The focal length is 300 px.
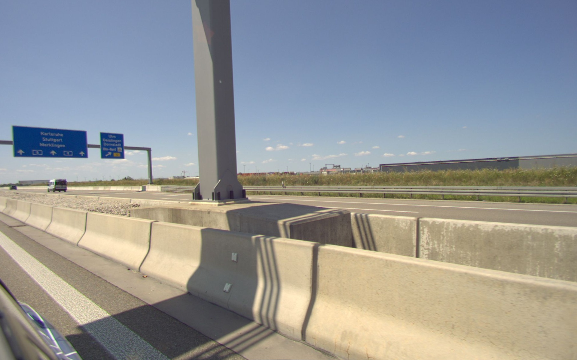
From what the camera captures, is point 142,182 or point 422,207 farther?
point 142,182

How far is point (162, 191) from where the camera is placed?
4674 centimetres

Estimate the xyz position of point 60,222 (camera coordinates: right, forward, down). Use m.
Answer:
(-6.74, 9.04, 1.27)

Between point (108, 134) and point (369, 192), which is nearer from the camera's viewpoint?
point (369, 192)

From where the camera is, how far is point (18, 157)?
41.1 metres

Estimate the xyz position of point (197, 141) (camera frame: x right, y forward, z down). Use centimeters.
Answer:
(-169, 586, -71)

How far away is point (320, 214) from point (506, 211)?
12494 millimetres

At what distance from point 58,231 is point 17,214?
7129 millimetres

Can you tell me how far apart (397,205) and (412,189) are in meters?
6.70

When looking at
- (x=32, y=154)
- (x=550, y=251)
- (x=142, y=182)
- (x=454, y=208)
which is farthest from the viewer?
(x=142, y=182)

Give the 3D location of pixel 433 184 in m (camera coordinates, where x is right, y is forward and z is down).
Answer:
(11.13, 22.38, 0.44)

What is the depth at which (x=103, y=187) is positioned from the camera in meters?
72.5

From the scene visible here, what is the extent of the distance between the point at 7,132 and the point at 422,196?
5126 centimetres

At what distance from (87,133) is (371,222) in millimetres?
56577

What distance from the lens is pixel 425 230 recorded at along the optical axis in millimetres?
4449

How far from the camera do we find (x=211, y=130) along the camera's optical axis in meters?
5.58

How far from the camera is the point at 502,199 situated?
1812cm

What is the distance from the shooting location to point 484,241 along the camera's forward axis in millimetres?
3952

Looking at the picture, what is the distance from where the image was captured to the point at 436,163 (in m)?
58.9

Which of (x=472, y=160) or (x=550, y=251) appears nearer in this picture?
(x=550, y=251)

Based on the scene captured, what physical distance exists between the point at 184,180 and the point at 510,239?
1964 inches

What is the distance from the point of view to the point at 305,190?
2701 cm

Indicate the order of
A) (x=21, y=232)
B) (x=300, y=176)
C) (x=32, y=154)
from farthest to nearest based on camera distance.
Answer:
1. (x=32, y=154)
2. (x=300, y=176)
3. (x=21, y=232)
